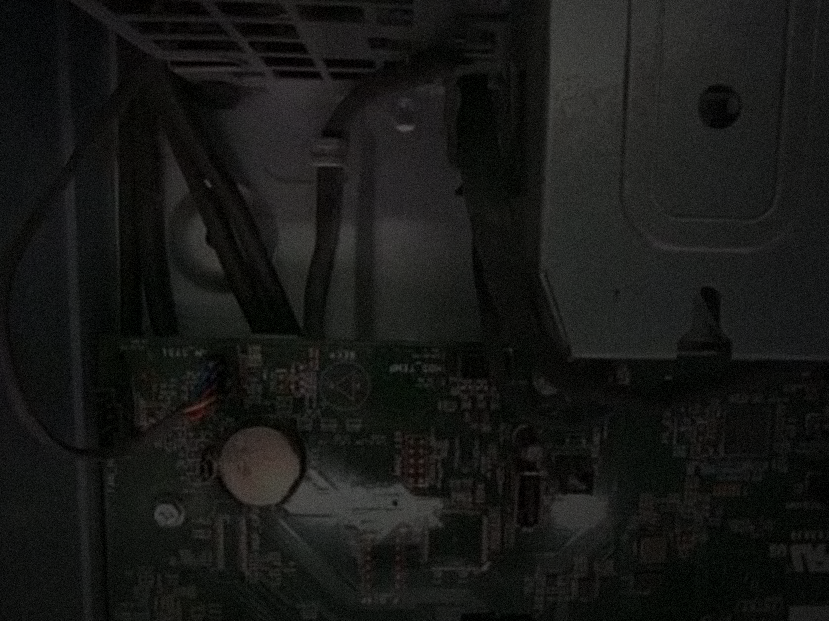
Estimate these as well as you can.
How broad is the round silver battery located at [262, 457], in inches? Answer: The real width of the round silver battery located at [262, 457] is roughly 0.9 inches.
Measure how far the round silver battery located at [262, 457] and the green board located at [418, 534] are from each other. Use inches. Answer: The distance separating the round silver battery located at [262, 457] and the green board located at [418, 534] is roughly 1.7 inches.
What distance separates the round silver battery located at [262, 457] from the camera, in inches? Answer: The camera sees the round silver battery located at [262, 457] at a depth of 7.5 inches.
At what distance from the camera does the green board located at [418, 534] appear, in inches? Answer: The camera sees the green board located at [418, 534] at a depth of 7.9 inches.
